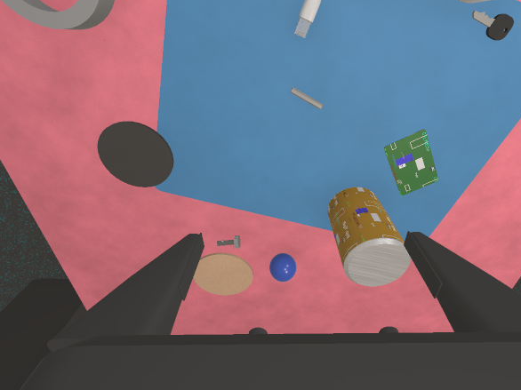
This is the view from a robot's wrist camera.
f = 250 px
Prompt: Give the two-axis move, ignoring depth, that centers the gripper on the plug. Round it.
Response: right 1 centimetre, then up 11 centimetres

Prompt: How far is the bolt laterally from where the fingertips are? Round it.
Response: left 9 centimetres

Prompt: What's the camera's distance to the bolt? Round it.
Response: 38 centimetres

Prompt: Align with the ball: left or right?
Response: left

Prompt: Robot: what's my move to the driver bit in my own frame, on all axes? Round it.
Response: right 2 centimetres, then up 2 centimetres, then forward 20 centimetres

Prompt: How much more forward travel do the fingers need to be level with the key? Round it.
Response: 21 centimetres

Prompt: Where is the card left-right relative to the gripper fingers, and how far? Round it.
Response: right 16 centimetres

